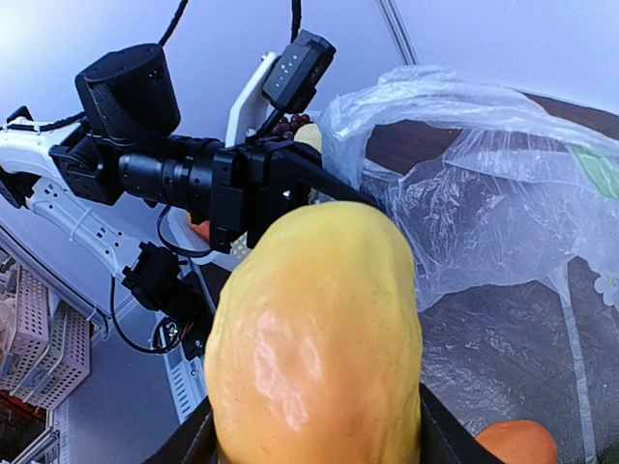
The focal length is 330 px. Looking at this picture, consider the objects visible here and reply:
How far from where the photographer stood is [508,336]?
281 millimetres

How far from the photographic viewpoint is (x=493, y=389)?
0.254 meters

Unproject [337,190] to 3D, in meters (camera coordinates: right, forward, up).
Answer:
(0.014, 0.198, 0.024)

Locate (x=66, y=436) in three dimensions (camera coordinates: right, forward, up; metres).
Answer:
(-0.520, 0.453, -0.433)

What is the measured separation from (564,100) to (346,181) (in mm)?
555

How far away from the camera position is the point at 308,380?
6.2 centimetres

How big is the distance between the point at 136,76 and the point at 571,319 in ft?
1.390

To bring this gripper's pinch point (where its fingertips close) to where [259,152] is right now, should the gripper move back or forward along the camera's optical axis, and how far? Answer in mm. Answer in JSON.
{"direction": "forward", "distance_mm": 100}

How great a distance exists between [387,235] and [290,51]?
0.493ft

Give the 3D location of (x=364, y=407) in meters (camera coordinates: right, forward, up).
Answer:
(0.011, 0.062, -0.037)

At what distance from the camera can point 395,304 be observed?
0.074m

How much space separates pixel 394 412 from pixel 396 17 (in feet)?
2.864

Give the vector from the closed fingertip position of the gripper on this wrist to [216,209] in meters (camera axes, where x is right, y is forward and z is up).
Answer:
(-0.062, 0.104, 0.067)

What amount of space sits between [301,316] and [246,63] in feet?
2.194

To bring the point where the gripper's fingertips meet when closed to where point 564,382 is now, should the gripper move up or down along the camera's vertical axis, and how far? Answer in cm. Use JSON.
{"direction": "down", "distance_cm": 8.7}

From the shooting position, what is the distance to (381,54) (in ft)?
2.461

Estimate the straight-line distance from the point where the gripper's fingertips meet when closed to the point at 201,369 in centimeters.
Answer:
40.8

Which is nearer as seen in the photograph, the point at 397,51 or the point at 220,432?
the point at 220,432

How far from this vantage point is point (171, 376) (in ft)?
1.482

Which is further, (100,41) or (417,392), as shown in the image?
(100,41)

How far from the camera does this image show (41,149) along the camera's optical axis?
241 millimetres

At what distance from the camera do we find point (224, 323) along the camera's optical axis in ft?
0.246

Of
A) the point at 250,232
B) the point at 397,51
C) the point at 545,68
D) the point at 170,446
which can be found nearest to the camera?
the point at 170,446

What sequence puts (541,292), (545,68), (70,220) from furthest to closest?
1. (545,68)
2. (70,220)
3. (541,292)

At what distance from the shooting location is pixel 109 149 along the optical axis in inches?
8.83

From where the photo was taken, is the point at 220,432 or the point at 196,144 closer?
the point at 220,432

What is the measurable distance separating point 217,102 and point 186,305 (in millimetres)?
404
